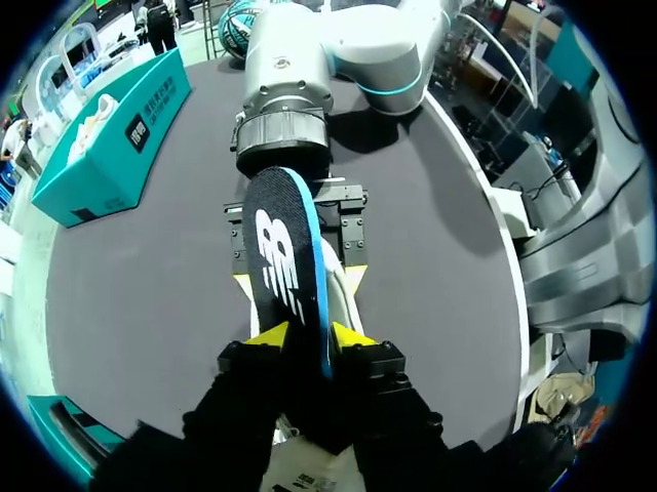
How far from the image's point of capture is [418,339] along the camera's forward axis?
22.2cm

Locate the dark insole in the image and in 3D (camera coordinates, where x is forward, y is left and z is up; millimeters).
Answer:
(282,257), at (109, 19, -6)

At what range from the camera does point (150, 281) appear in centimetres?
22.2

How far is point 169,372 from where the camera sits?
185mm

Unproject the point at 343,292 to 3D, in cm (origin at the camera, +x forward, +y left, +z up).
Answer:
(13.9, -1.4, -3.1)

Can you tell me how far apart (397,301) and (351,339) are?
16.3 centimetres

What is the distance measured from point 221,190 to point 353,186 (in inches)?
7.60

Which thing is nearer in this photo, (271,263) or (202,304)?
(271,263)

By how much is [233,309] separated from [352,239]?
151 mm

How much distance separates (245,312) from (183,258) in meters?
0.109

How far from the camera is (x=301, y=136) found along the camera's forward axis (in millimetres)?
120

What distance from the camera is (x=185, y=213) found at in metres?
0.259

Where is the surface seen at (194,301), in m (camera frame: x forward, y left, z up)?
(0.220, 0.150, -0.067)

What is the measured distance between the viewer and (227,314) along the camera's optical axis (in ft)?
0.722

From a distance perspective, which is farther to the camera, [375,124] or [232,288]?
[375,124]

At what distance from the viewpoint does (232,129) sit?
1.052 ft

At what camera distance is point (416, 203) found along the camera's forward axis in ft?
0.950

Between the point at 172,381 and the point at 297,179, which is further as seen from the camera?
the point at 172,381
